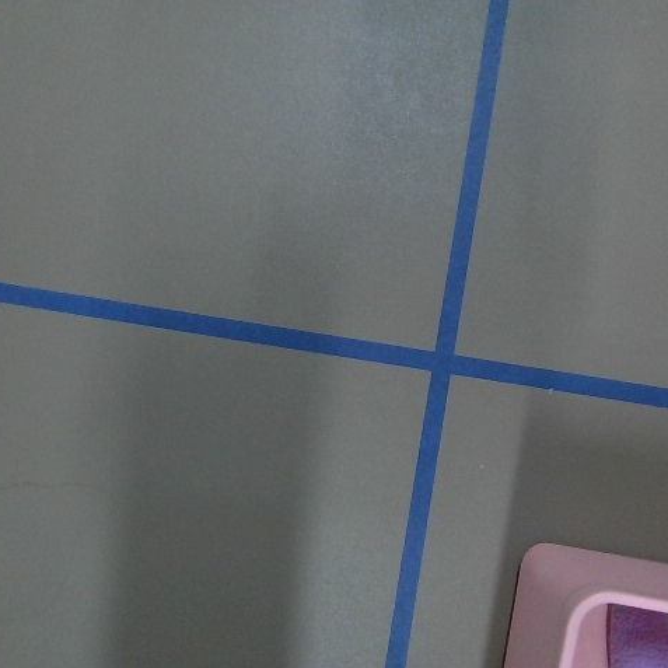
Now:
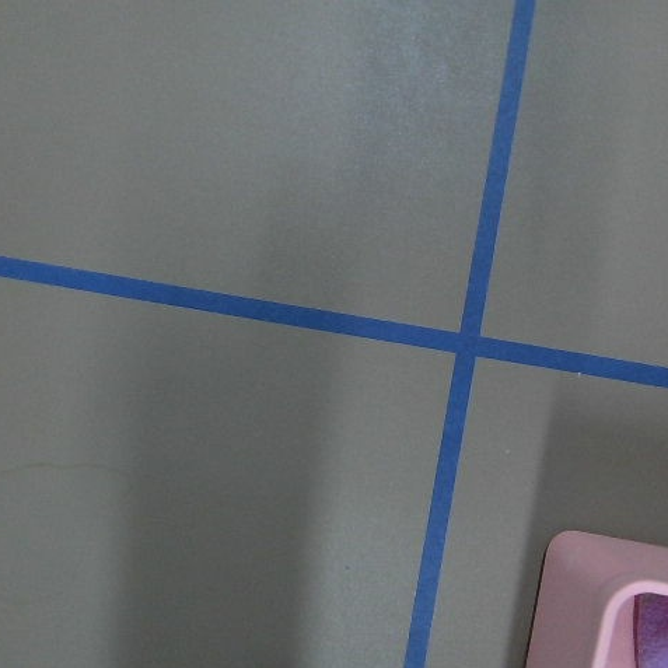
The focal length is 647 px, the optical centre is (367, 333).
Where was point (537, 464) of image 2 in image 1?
[511, 478]
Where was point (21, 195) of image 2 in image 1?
[8, 221]
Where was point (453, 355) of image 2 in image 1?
[428, 373]
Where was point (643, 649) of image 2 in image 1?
[615, 658]
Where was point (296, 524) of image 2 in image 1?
[277, 540]
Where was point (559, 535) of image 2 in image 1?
[533, 548]
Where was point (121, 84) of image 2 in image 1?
[105, 113]
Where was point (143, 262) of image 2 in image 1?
[127, 285]
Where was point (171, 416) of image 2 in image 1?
[155, 435]
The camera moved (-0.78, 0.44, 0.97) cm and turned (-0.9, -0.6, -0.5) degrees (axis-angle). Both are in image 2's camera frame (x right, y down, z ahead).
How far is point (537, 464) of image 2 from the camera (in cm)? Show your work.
In image 1: (511, 478)
Lens distortion: small
Without the rotation = (511, 478) rotated by (0.9, 0.6, 0.5) degrees = (516, 469)
Disparity in x = 516 − 537 = -21 px
Pixels from centre = 516 − 367 = 149 px
Depth = (focal length × move right − pixels from centre × move ahead) / disparity = (647 × (-0.78) − 149 × 0.97) / (-21) = (-504.66 − 144.53) / (-21) = -649.19 / (-21) = 30.9 cm
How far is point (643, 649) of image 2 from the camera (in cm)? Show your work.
In image 1: (615, 658)
Lens distortion: small
Without the rotation = (615, 658) rotated by (0.9, 0.6, 0.5) degrees = (618, 649)
Disparity in x = 618 − 643 = -25 px
Pixels from centre = 618 − 367 = 251 px
Depth = (focal length × move right − pixels from centre × move ahead) / disparity = (647 × (-0.78) − 251 × 0.97) / (-25) = (-504.66 − 243.47) / (-25) = -748.13 / (-25) = 29.9 cm
